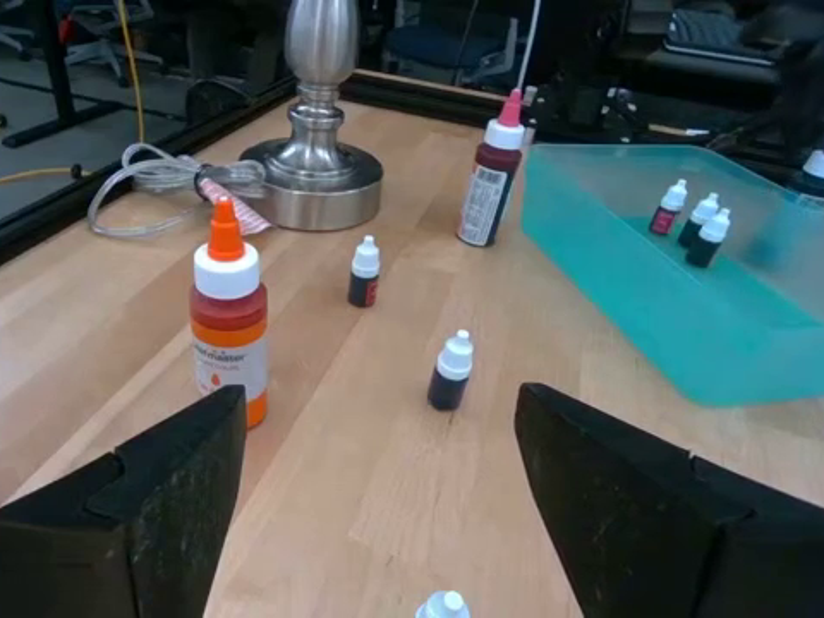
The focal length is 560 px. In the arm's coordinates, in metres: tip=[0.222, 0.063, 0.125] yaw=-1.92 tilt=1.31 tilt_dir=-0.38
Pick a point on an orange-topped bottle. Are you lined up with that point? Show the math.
Orange-topped bottle: pixel (225, 292)
Where the gripper would land if it went straight down: below the image
Gap right in the image: about -0.052 m
Gap up in the image: about 0.118 m
Image right, in the arm's axes = (cos(yaw), sin(yaw)) = (cos(-1.92), sin(-1.92)) = (-0.342, -0.940)
Image up, in the arm's axes = (-sin(yaw), cos(yaw)) = (0.940, -0.342)
Move = gap right * image right + gap up * image up = -0.052 * (-0.342, -0.940) + 0.118 * (0.940, -0.342) = (0.129, 0.009) m
Goal = tip + move = (0.222, 0.063) + (0.129, 0.009) = (0.351, 0.072) m
Distance to move = sqrt(0.129^2 + 0.009^2) = 0.129 m
Lined up (within 0.02 m)? 0.129 >= 0.02, so no
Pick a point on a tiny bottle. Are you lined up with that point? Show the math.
Tiny bottle: pixel (368, 254)
Where the gripper would land if it went straight down: below the image
Gap right in the image: about 0.020 m
Gap up in the image: about 0.238 m
Image right, in the arm's axes = (cos(yaw), sin(yaw)) = (cos(-1.92), sin(-1.92)) = (-0.342, -0.940)
Image up, in the arm's axes = (-sin(yaw), cos(yaw)) = (0.940, -0.342)
Move = gap right * image right + gap up * image up = 0.020 * (-0.342, -0.940) + 0.238 * (0.940, -0.342) = (0.217, -0.100) m
Goal = tip + move = (0.222, 0.063) + (0.217, -0.100) = (0.439, -0.037) m
Distance to move = sqrt(0.217^2 + (-0.100)^2) = 0.239 m
Lined up (within 0.02 m)? 0.239 >= 0.02, so no
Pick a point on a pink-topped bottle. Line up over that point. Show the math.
Pink-topped bottle: pixel (500, 148)
Where the gripper would land if it went straight down: below the image
Gap right in the image: about 0.116 m
Gap up in the image: about 0.324 m
Image right, in the arm's axes = (cos(yaw), sin(yaw)) = (cos(-1.92), sin(-1.92)) = (-0.342, -0.940)
Image up, in the arm's axes = (-sin(yaw), cos(yaw)) = (0.940, -0.342)
Move = gap right * image right + gap up * image up = 0.116 * (-0.342, -0.940) + 0.324 * (0.940, -0.342) = (0.265, -0.220) m
Goal = tip + move = (0.222, 0.063) + (0.265, -0.220) = (0.487, -0.157) m
Distance to move = sqrt(0.265^2 + (-0.220)^2) = 0.344 m
Lined up to begin with (within 0.02 m)? 0.344 >= 0.02, so no
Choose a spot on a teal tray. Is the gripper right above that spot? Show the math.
Teal tray: pixel (756, 327)
Where the gripper would land if it went straight down: below the image
Gap right in the image: about 0.218 m
Gap up in the image: about 0.154 m
Image right, in the arm's axes = (cos(yaw), sin(yaw)) = (cos(-1.92), sin(-1.92)) = (-0.342, -0.940)
Image up, in the arm's axes = (-sin(yaw), cos(yaw)) = (0.940, -0.342)
Move = gap right * image right + gap up * image up = 0.218 * (-0.342, -0.940) + 0.154 * (0.940, -0.342) = (0.070, -0.258) m
Goal = tip + move = (0.222, 0.063) + (0.070, -0.258) = (0.292, -0.195) m
Distance to move = sqrt(0.070^2 + (-0.258)^2) = 0.267 m
Lined up (within 0.02 m)? 0.267 >= 0.02, so no
